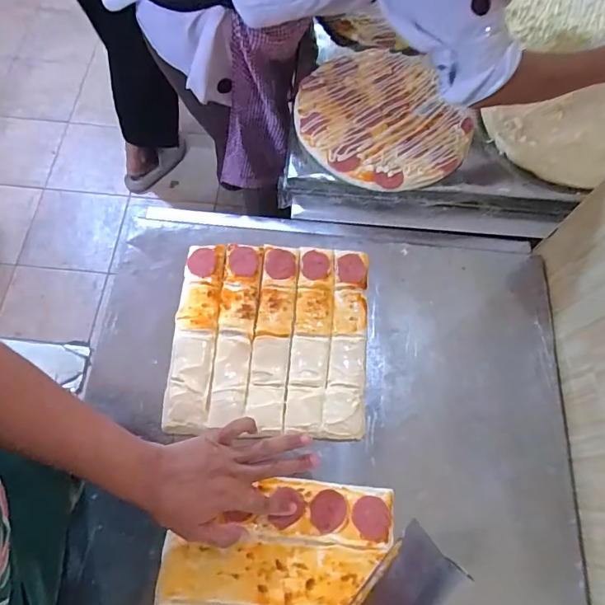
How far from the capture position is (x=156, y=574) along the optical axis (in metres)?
0.501

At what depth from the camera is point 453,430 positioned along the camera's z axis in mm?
574

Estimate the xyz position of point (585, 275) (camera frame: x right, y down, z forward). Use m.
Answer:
(0.351, -0.033, 0.570)

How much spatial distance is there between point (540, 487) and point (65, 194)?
1649mm

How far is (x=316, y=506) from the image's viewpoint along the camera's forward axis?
522 mm

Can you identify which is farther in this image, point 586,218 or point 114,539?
point 586,218

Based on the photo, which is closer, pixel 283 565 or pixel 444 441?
pixel 283 565

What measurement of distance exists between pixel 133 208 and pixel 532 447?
1446 mm

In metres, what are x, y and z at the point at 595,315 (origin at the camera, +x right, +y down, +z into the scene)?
(0.345, 0.015, 0.541)

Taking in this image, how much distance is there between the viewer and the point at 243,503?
18.56 inches

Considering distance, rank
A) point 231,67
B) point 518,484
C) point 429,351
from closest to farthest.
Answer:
point 518,484 < point 429,351 < point 231,67

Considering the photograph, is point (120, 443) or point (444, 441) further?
point (444, 441)

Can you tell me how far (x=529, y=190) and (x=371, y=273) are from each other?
30.9cm

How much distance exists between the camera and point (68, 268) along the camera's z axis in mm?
1507

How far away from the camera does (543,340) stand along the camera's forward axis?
62.9 cm

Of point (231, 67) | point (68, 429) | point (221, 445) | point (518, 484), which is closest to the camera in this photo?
point (68, 429)

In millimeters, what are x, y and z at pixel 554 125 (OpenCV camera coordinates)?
(409, -287, 747)

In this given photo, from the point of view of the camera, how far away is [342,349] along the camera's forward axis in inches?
23.42

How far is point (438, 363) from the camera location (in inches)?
24.02

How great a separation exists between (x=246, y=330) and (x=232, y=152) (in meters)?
0.500

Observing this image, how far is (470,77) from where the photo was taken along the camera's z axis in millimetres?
596

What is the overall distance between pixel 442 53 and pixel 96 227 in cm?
131.9

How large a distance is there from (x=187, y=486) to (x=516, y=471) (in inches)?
15.00
